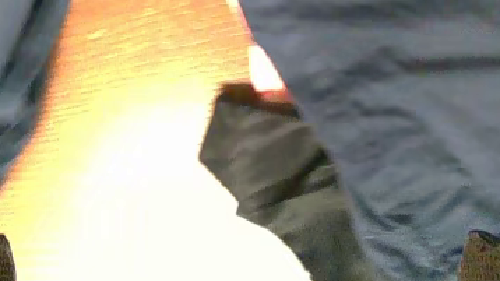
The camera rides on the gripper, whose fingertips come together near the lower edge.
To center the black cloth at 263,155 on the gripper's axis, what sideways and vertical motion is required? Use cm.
right 1.5 cm / down 5.8 cm
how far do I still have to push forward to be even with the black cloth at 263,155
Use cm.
14.3 cm
